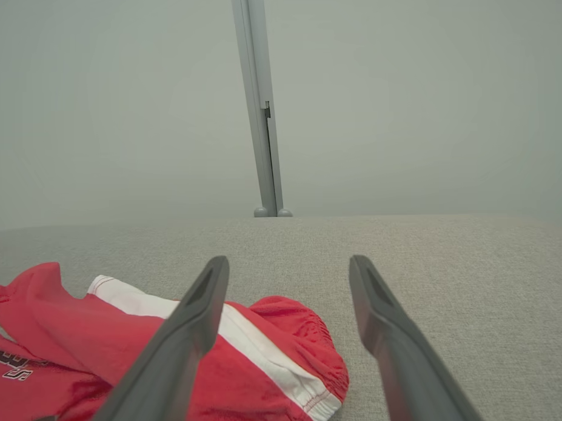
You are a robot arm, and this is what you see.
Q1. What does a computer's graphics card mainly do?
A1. It mainly handles the work of drawing images and video for the screen.

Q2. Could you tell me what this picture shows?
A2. A crumpled red garment with a white stripe lies on a grey surface in front of two dark gripper fingers, with a pale metal post against a plain, light background.

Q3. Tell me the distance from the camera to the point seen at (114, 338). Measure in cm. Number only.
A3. 19.6

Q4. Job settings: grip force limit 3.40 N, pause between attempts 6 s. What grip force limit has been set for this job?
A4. The grip force limit is 3.40 N.

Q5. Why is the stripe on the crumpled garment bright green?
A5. The stripe isn't green; it's white.

